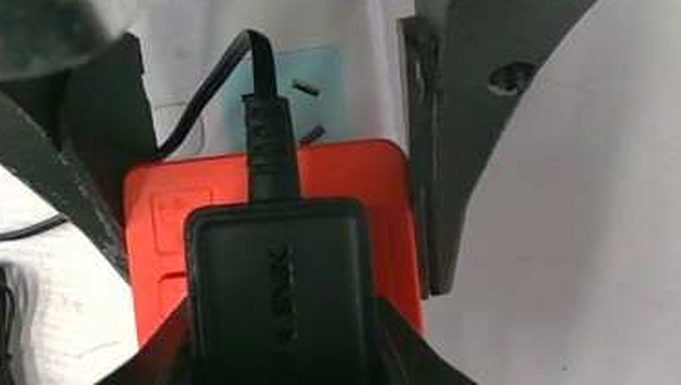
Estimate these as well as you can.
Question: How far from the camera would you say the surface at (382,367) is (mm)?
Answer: 111

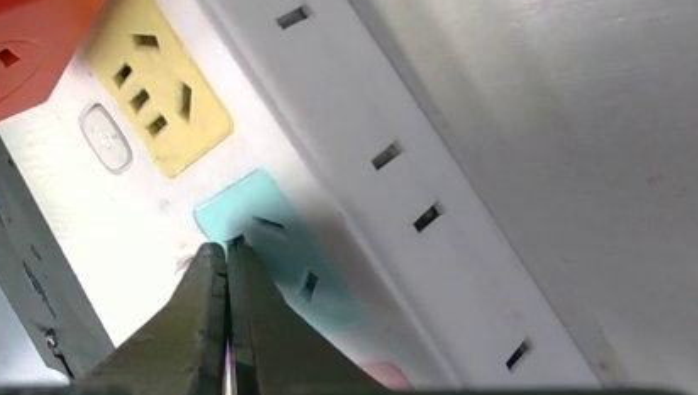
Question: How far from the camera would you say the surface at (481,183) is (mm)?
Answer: 138

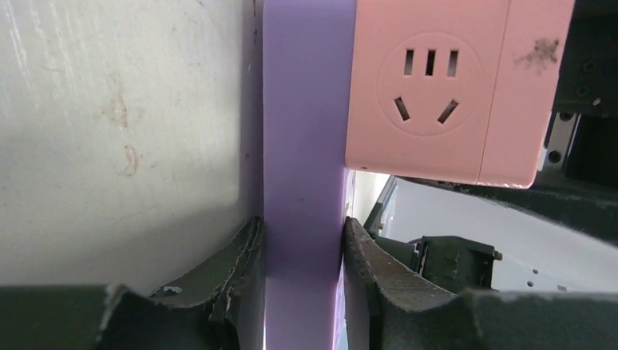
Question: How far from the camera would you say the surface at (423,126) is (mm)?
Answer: 115

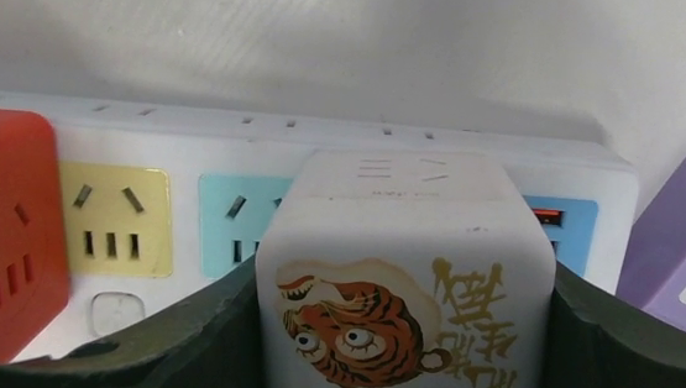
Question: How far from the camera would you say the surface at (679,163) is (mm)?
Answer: 182

